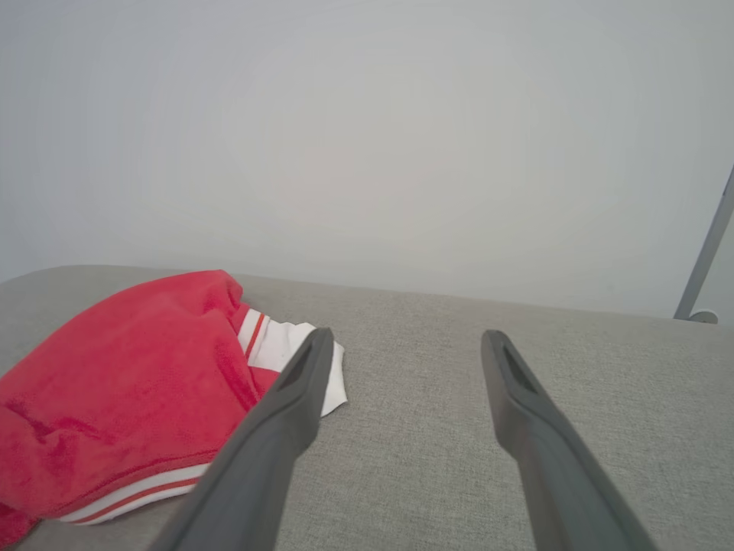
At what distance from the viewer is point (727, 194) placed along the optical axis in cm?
45.2

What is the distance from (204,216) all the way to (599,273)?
2.024 ft

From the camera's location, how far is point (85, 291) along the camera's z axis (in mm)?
499

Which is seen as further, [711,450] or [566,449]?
[711,450]

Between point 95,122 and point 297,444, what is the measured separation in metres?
0.723

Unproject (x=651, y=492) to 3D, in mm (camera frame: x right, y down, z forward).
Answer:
(167, 128, 203)

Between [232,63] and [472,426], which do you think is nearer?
[472,426]

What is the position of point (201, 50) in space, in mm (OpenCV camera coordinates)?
(-219, -299, 515)

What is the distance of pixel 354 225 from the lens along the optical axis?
57.9 centimetres

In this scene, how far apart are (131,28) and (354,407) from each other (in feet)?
1.919

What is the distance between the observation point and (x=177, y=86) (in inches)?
21.61

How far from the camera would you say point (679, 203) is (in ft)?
1.442

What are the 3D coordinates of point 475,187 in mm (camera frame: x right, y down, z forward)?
(149, -119, 506)

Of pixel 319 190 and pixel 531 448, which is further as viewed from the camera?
pixel 319 190

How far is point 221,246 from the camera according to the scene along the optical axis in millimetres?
663

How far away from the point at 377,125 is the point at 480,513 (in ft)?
1.475

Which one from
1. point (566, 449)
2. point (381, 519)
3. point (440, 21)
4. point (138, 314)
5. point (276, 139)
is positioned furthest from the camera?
point (276, 139)

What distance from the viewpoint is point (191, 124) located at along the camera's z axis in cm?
57.3

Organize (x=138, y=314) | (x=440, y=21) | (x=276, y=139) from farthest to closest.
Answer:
1. (x=276, y=139)
2. (x=440, y=21)
3. (x=138, y=314)

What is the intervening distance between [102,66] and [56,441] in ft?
1.845

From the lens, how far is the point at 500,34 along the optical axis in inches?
16.42

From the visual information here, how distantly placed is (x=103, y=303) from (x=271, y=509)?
32.1 centimetres

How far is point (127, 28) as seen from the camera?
0.527 metres
